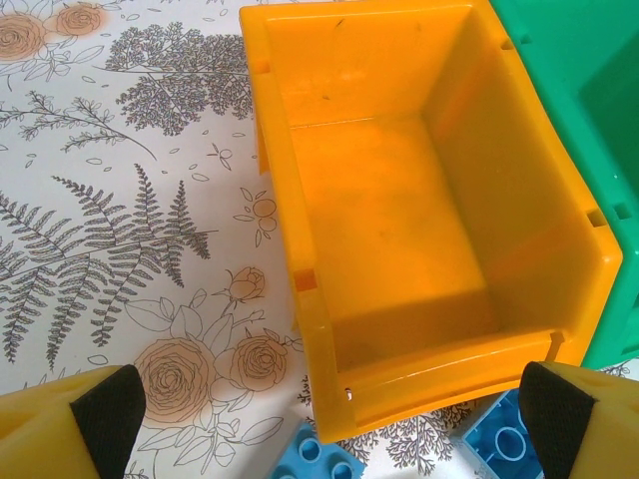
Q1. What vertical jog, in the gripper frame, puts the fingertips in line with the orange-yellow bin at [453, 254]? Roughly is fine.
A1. 3 centimeters down

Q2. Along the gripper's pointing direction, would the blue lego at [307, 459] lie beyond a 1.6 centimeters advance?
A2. yes

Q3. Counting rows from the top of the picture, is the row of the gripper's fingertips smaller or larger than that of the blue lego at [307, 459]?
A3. smaller

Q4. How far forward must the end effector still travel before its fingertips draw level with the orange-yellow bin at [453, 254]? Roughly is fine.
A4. about 12 centimeters

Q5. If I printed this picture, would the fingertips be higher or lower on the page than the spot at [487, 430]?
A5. higher

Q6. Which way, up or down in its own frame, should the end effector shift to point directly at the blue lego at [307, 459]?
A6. down

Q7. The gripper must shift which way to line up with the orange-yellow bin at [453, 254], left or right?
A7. right

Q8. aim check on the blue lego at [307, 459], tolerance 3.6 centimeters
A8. no

